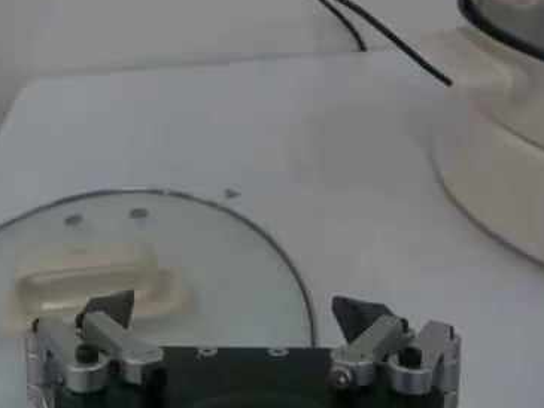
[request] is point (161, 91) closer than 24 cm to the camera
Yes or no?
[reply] No
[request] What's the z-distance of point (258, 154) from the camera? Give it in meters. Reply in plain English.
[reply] The depth of point (258, 154) is 0.473 m.
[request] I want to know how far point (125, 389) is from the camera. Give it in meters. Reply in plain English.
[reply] The z-distance from the camera to point (125, 389) is 0.142 m.
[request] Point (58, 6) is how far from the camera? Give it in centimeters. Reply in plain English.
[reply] In this image, the depth of point (58, 6) is roughly 53.6 cm.
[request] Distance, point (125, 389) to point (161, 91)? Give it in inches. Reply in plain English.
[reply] The distance from point (125, 389) to point (161, 91) is 18.3 in.
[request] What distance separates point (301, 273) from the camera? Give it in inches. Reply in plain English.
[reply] In camera coordinates, point (301, 273) has a depth of 14.3 in.
